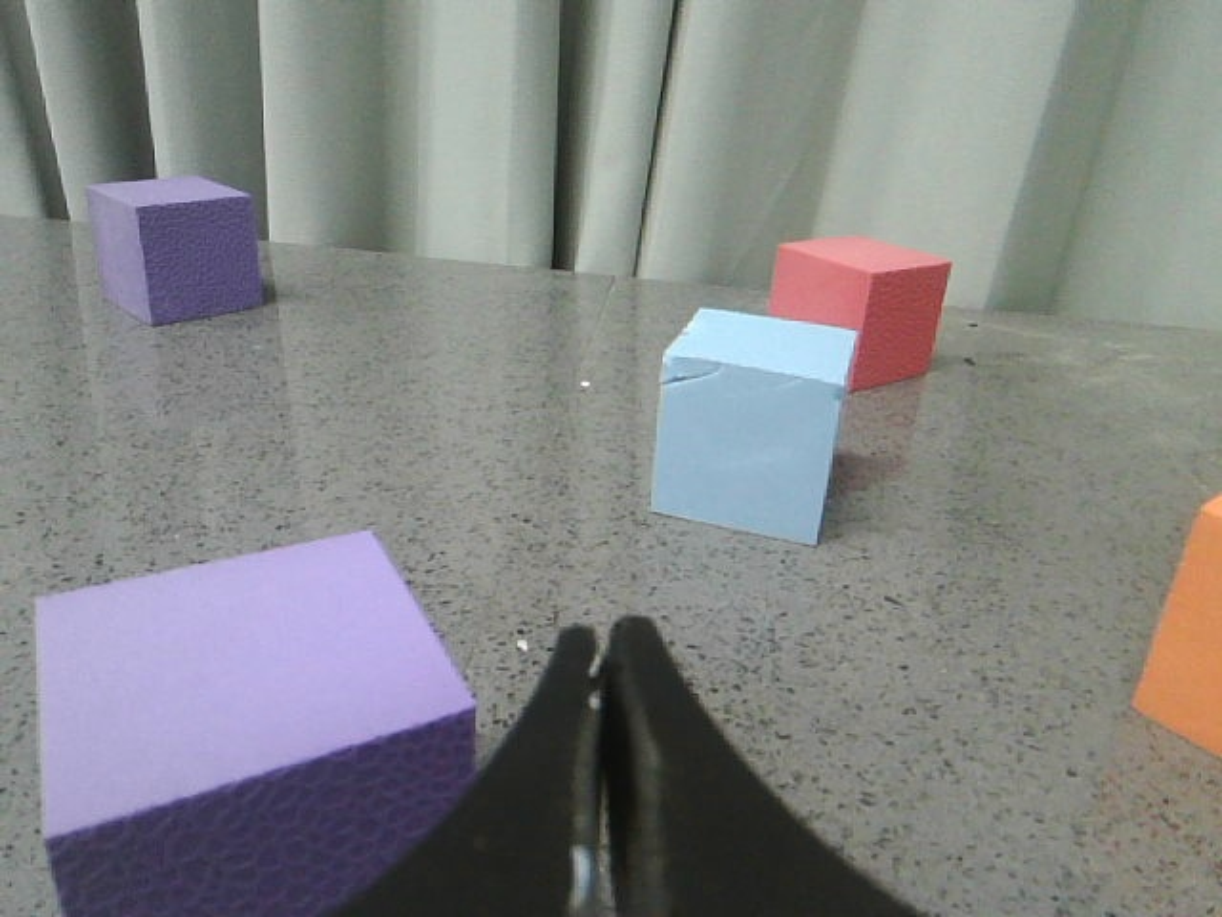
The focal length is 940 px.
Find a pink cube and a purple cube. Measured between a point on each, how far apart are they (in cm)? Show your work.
Pink cube: at (875, 287), depth: about 44.0 cm
Purple cube: at (256, 717), depth: about 14.6 cm
Gap across the image: about 21.2 cm
Depth gap = 44.0 - 14.6 = 29.4 cm
Total distance = sqrt(gap across the image^2 + depth gap^2) = sqrt(21.2^2 + 29.4^2) = 36.2 cm
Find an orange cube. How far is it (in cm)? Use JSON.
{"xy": [1177, 696], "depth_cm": 24.7}
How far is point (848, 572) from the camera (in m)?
0.31
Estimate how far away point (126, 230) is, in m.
0.46
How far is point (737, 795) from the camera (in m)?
0.08
